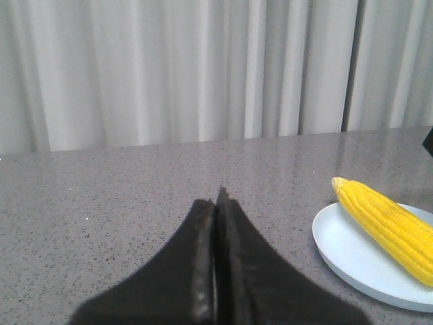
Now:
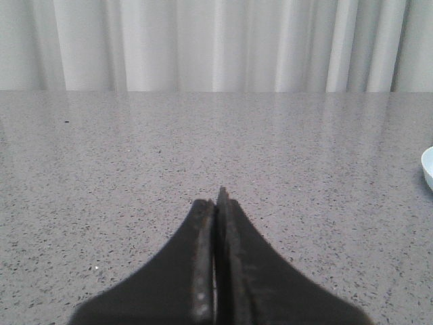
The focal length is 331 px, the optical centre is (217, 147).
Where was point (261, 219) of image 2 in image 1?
hidden
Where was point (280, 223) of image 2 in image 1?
hidden
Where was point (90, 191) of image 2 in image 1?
[22, 299]
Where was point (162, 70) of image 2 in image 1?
[88, 129]
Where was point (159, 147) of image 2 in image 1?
[89, 230]
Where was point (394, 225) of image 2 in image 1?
hidden
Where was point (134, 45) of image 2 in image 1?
[56, 108]
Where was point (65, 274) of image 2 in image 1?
out of view
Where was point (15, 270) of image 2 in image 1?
out of view
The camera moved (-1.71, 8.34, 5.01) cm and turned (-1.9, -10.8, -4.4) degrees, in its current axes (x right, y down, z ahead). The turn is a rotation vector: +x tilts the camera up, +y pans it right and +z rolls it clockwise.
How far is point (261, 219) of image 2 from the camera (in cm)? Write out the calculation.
Match in image 1: hidden, so can't triangulate
Estimated depth ≈ 27.1 cm
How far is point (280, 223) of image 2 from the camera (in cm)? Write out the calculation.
Match in image 1: hidden, so can't triangulate
Estimated depth ≈ 26.6 cm
